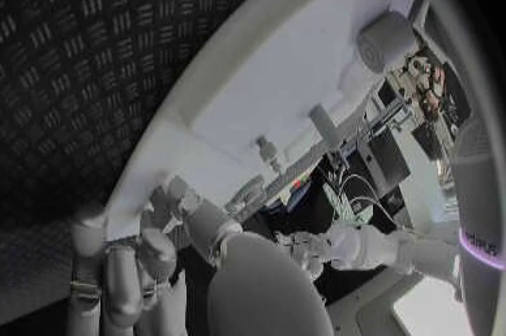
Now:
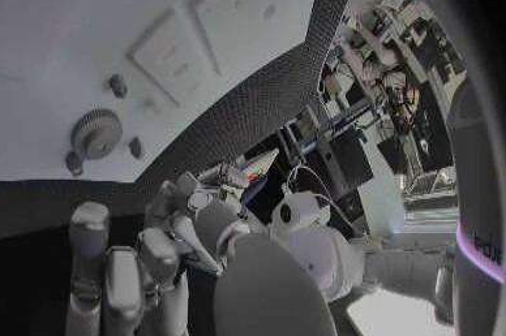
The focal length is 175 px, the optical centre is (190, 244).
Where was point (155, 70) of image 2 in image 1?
[292, 153]
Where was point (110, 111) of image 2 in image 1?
[262, 176]
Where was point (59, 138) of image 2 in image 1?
[232, 194]
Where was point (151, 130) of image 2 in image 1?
[268, 179]
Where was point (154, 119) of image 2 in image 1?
[273, 173]
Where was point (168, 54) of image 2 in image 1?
[301, 145]
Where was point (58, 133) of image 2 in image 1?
[234, 191]
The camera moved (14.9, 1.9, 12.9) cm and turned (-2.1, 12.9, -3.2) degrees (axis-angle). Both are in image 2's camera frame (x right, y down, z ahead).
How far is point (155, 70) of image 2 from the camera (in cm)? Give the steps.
Same point in image 1: (292, 153)
Lens distortion: too large to triangulate
Depth by eye ≈ 14.0 cm
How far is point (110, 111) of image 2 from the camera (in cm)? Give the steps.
Same point in image 1: (262, 176)
Lens distortion: too large to triangulate
Depth by eye ≈ 15.6 cm
